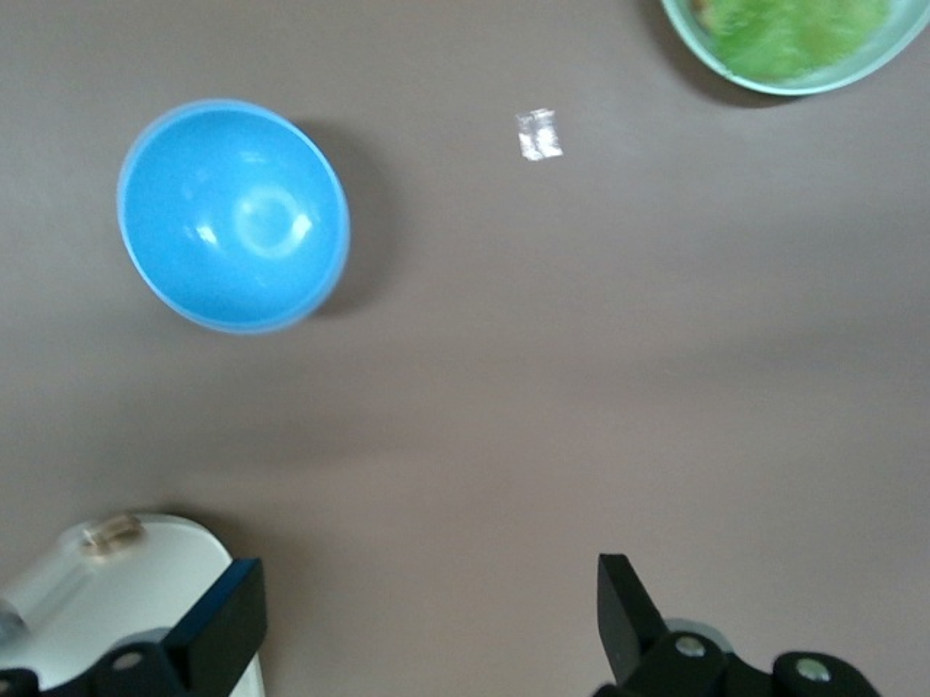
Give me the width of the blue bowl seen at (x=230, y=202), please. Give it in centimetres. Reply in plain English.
From the image, the width of the blue bowl seen at (x=230, y=202) is estimated at 13 centimetres.
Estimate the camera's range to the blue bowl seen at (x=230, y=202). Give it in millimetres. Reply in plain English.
Looking through the camera, the blue bowl seen at (x=230, y=202) is about 374 millimetres away.
